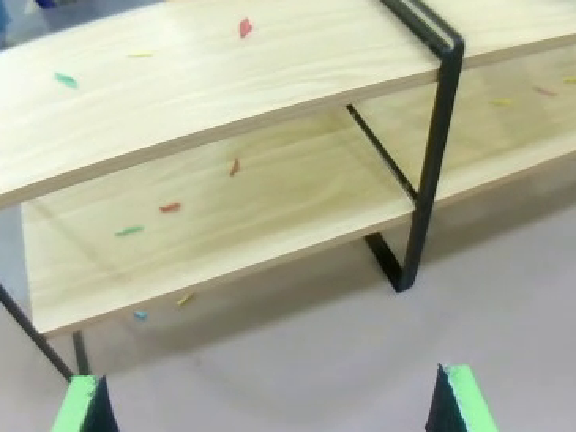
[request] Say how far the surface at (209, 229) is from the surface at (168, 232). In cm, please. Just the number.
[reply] 4.2
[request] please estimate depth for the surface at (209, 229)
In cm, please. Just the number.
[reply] 57.8
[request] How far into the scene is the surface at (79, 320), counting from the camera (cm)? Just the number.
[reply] 51.3
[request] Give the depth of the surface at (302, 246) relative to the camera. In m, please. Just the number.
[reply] 0.560
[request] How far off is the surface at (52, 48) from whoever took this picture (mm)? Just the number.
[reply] 484
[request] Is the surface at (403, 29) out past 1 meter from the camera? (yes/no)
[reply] No.
